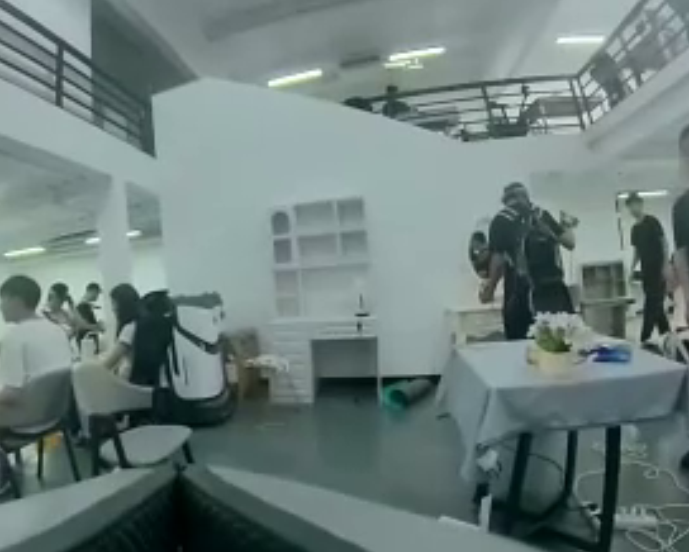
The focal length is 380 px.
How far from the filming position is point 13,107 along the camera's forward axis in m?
2.087

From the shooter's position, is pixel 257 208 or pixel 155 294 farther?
pixel 257 208

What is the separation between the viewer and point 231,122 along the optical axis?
4179mm

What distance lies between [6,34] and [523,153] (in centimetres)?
584.8

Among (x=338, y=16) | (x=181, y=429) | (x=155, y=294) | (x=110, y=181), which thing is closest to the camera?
(x=181, y=429)

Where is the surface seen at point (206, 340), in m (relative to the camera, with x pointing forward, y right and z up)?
(3.145, -1.152, -0.570)

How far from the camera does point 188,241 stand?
4.096 m

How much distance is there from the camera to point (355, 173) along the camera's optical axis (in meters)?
4.247

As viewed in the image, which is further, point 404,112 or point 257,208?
point 404,112

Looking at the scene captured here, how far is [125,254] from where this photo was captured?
3.529 meters

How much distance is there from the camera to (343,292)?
13.554 ft

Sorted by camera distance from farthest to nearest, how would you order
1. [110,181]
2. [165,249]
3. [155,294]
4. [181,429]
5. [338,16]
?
[338,16], [165,249], [110,181], [155,294], [181,429]

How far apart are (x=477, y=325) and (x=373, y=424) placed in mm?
1510

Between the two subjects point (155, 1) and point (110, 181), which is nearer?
point (110, 181)

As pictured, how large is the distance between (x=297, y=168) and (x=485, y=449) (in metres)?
3.507

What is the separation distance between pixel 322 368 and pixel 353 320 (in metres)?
0.699

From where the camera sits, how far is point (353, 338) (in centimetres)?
380.0

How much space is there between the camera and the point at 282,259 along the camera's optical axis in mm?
4098

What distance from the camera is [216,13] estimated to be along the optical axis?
5.714 meters

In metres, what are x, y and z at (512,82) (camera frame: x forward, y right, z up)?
(6.189, 2.888, 3.006)

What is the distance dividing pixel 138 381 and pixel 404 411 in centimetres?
233.7

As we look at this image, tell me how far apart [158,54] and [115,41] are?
1.075 metres

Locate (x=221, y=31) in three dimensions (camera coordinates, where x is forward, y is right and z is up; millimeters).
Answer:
(6188, -1919, 4564)
